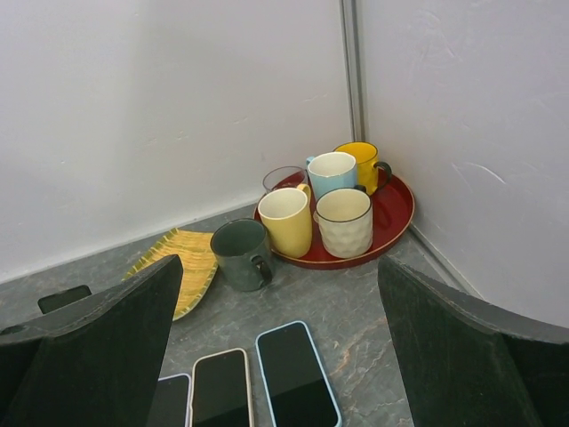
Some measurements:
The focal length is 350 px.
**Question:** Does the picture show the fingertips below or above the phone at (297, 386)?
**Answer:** above

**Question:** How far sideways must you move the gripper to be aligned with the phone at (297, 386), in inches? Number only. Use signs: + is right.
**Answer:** 0.8

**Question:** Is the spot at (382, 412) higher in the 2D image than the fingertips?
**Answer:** no

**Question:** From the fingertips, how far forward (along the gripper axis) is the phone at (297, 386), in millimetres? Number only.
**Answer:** 32

